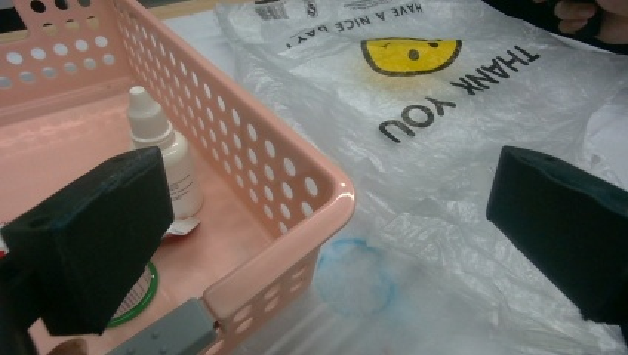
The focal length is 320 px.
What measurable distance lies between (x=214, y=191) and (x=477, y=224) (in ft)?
0.590

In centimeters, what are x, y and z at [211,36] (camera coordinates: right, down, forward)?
(-12.1, -16.6, 37.5)

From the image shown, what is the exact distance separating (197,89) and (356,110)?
15.1 centimetres

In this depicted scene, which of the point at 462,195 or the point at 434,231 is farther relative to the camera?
the point at 462,195

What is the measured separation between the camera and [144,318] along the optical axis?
159mm

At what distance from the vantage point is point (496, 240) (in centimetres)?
21.0

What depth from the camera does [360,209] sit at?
8.65 inches

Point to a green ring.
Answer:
(144, 295)

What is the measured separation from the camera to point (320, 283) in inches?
7.15

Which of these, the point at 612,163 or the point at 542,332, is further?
the point at 612,163

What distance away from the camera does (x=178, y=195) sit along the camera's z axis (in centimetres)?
18.1

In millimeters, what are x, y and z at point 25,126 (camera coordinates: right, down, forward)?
(-222, -40, 246)

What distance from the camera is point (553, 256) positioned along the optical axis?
0.220 feet

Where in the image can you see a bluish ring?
(354,278)

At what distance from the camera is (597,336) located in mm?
172

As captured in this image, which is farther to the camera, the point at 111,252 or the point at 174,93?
the point at 174,93

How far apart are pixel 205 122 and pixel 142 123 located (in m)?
0.054

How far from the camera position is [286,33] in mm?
368

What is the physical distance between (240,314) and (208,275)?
55 millimetres

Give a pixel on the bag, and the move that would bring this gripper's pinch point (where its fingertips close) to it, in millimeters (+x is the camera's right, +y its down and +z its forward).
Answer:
[443, 148], offset (103, -20, 161)
